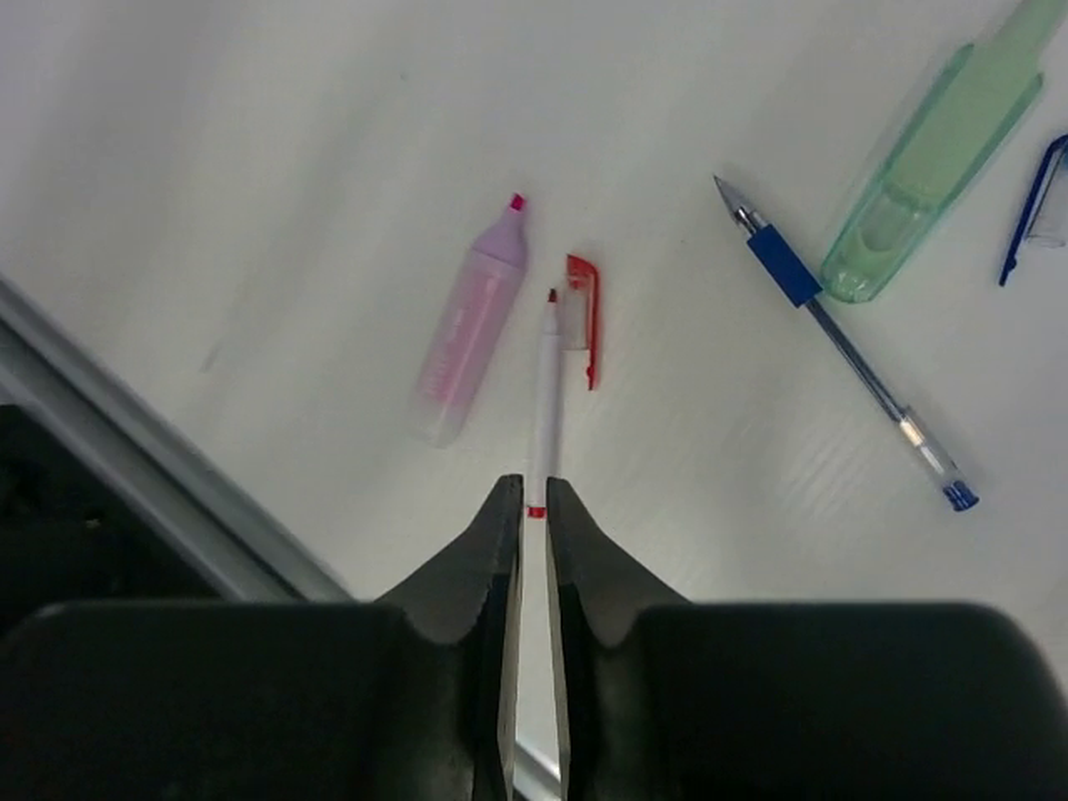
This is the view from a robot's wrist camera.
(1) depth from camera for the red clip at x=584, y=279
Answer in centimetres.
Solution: 24.7 centimetres
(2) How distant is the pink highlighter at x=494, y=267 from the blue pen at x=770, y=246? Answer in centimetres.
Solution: 10.0 centimetres
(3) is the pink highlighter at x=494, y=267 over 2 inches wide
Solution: No
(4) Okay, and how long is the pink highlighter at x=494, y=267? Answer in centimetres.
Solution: 10.3 centimetres
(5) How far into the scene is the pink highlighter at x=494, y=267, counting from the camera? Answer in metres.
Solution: 0.250 metres
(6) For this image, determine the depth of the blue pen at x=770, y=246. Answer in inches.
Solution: 8.7 inches
